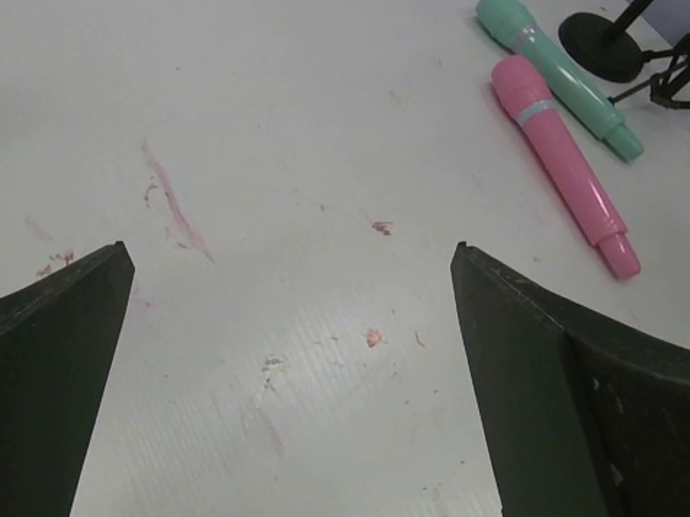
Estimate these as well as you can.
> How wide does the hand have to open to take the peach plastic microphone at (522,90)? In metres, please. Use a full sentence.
The peach plastic microphone at (522,90) is roughly 0.034 metres across.
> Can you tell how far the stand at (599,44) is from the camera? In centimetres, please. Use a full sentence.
The depth of the stand at (599,44) is 67.9 centimetres.
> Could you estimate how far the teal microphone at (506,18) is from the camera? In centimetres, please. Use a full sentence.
The camera sees the teal microphone at (506,18) at a depth of 61.6 centimetres.
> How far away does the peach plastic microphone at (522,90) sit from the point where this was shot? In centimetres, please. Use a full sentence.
The peach plastic microphone at (522,90) appears at a camera distance of 54.5 centimetres.
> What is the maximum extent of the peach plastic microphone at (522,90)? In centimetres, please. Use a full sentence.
Lengthwise, the peach plastic microphone at (522,90) comes in at around 23.3 centimetres.
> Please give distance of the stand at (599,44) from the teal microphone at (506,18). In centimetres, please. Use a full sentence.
distance from the stand at (599,44) to the teal microphone at (506,18) is roughly 14.8 centimetres
